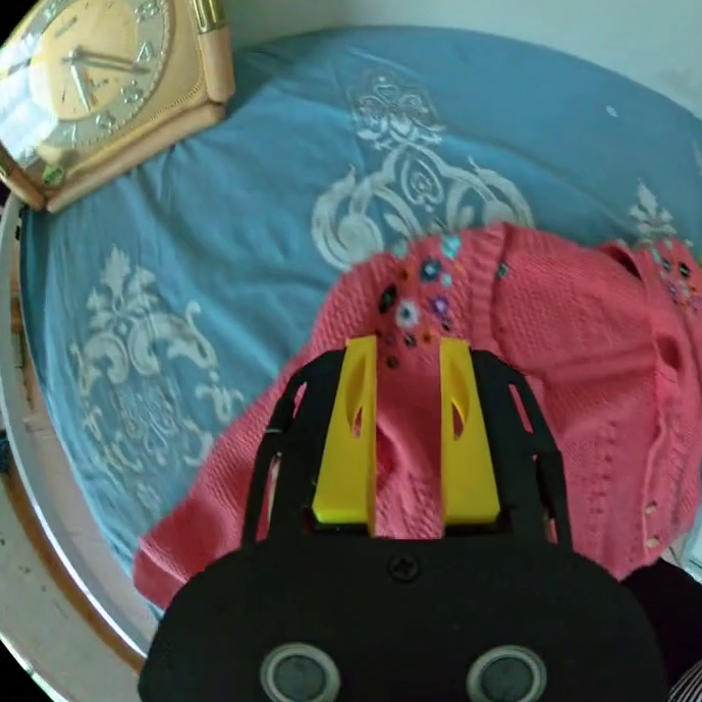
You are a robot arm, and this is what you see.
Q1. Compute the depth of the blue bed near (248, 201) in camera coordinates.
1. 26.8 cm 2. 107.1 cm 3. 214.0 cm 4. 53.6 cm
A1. 1.

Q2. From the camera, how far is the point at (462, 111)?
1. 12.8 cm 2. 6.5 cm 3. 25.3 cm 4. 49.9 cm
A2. 3.

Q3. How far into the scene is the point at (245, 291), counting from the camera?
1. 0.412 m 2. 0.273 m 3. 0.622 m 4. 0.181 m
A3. 2.

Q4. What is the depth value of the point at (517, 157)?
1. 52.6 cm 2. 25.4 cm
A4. 2.

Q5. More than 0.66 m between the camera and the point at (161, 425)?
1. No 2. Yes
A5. 1.

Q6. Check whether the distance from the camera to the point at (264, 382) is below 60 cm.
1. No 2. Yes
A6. 2.

